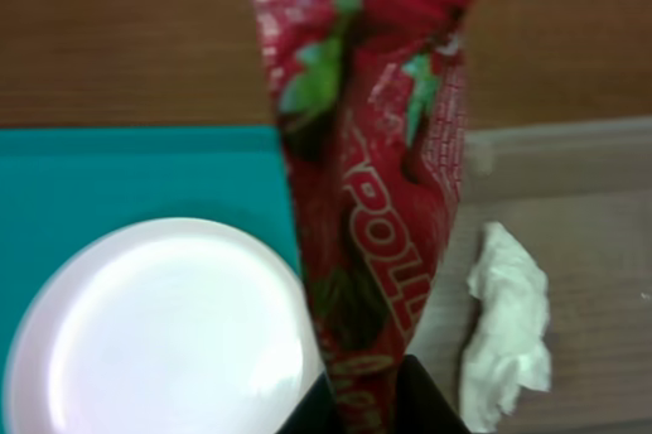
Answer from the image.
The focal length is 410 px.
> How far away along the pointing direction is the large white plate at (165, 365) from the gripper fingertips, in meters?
Approximately 0.131 m
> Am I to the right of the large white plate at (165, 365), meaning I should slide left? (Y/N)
Y
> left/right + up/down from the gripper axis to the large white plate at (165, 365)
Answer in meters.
0.136 m to the left, 0.122 m down
